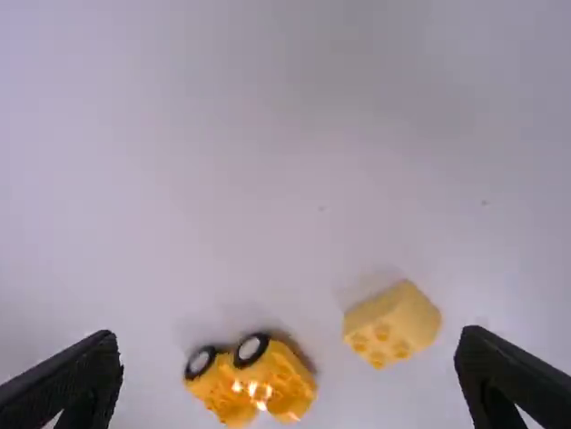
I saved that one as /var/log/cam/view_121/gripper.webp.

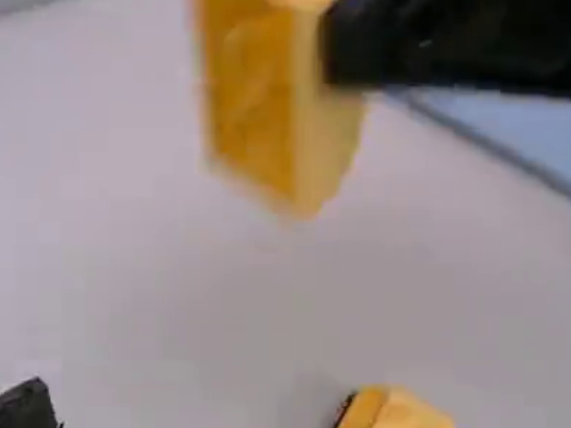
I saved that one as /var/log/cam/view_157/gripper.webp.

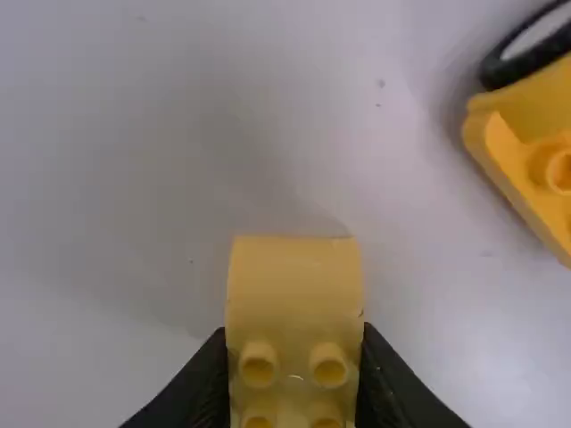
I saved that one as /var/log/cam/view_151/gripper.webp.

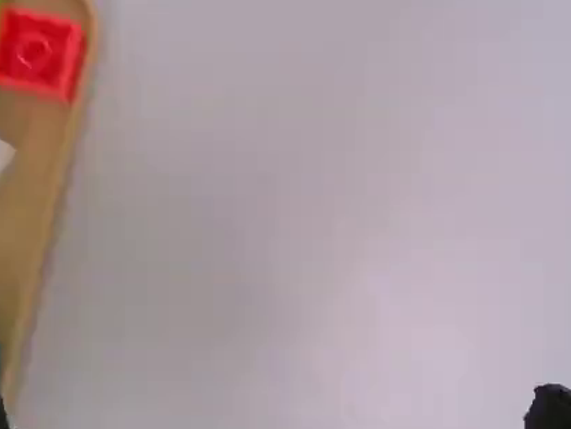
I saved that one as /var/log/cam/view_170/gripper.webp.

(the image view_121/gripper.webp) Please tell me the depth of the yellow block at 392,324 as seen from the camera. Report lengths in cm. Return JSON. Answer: {"answer_cm": 19.2}
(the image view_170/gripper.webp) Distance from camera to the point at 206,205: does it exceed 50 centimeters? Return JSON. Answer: {"answer": false}
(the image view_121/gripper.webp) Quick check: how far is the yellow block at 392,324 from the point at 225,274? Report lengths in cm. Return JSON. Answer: {"answer_cm": 10.7}
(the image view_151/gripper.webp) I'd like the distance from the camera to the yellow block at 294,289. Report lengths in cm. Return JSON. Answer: {"answer_cm": 7.4}
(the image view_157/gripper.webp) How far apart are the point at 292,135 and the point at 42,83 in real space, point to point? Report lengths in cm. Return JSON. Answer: {"answer_cm": 35.2}
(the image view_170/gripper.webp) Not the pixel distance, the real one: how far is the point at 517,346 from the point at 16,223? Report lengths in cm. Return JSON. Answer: {"answer_cm": 24.7}
